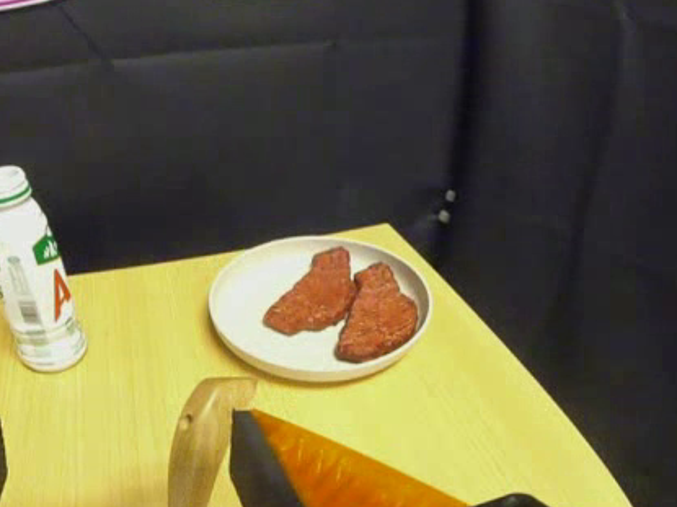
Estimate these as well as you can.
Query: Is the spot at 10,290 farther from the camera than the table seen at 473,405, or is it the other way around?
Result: the table seen at 473,405
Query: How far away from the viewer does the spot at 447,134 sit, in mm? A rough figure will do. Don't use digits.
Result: eight hundred twenty-eight millimetres
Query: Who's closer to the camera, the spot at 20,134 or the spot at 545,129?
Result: the spot at 20,134
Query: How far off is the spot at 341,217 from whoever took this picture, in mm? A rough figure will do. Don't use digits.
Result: eight hundred three millimetres
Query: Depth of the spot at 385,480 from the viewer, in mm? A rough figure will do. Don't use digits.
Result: one hundred sixteen millimetres
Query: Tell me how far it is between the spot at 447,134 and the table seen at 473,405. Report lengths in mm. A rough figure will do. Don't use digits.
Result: five hundred fifty-two millimetres
